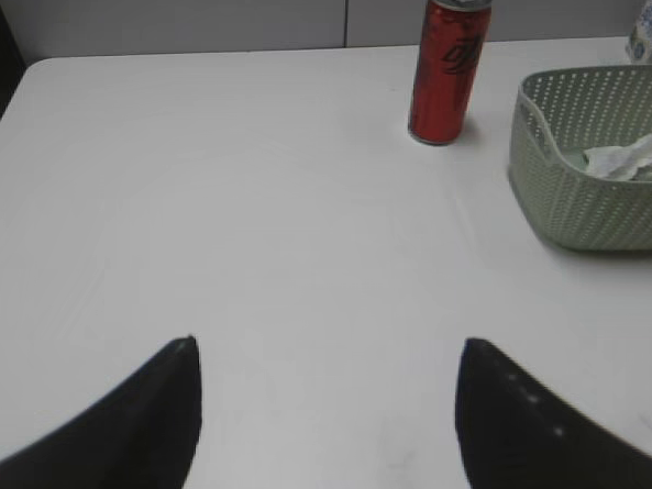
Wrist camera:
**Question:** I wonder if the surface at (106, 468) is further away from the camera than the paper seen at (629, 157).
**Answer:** no

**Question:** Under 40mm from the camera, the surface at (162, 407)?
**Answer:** no

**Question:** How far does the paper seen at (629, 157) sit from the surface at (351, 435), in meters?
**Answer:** about 0.355m

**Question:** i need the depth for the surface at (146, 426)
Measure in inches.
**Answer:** about 3.5in

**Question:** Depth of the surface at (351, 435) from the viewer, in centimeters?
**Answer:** about 35.3cm

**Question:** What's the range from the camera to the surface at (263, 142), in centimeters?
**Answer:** about 55.6cm

